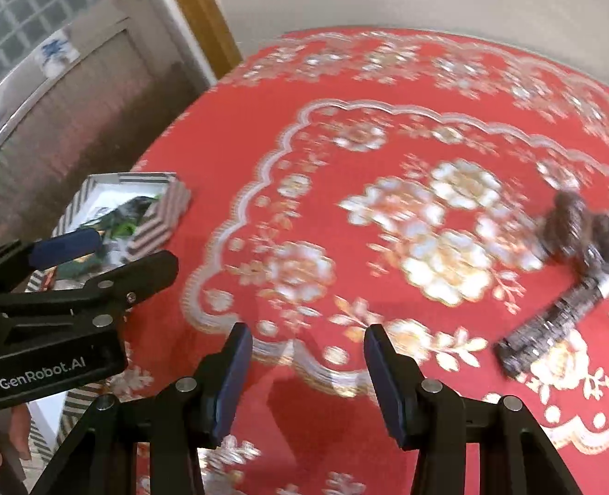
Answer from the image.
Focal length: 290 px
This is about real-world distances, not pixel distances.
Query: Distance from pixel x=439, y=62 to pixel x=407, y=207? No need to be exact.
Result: About 282 millimeters.
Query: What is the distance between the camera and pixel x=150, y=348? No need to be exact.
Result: About 198 millimeters.
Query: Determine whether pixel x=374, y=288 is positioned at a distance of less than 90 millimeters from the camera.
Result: No.
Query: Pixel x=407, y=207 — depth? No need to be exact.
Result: About 203 millimeters.
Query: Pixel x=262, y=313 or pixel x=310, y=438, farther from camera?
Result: Pixel x=262, y=313.
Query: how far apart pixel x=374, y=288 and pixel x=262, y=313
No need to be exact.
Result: About 77 millimeters.
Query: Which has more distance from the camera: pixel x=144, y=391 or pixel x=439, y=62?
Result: Pixel x=439, y=62.
